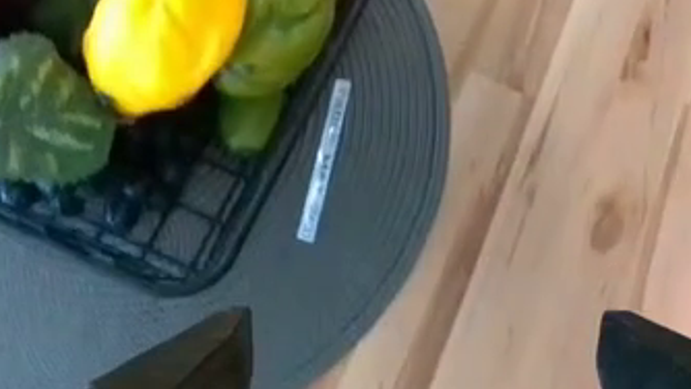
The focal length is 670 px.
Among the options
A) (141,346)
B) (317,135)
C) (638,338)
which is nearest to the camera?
(638,338)

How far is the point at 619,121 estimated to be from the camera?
400 millimetres

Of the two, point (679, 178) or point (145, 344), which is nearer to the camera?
point (145, 344)

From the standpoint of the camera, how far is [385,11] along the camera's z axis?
404 mm

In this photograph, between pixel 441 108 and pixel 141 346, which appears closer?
pixel 141 346

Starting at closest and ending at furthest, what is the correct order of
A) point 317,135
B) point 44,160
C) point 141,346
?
point 44,160 < point 141,346 < point 317,135

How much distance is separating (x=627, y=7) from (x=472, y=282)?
211mm

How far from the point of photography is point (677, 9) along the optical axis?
1.404 ft

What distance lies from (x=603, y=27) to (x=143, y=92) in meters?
0.304

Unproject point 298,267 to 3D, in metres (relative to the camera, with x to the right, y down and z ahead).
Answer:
(-0.024, 0.039, 0.356)

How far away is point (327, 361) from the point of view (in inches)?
13.52

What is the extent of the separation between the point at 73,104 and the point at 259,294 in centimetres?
15.2

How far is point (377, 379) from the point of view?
34.4 cm

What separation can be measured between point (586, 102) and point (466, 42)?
8.1cm

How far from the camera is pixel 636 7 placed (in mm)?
426

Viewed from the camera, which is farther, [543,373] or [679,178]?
[679,178]

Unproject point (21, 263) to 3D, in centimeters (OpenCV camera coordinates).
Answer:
(-16.2, 3.5, 34.3)

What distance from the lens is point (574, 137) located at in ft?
1.294

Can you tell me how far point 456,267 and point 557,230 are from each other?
0.064 m

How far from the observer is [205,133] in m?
0.348

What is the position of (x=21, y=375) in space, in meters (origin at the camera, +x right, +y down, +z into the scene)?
(-0.157, 0.088, 0.328)

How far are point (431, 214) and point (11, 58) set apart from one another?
8.75 inches

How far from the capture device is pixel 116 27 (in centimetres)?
23.3
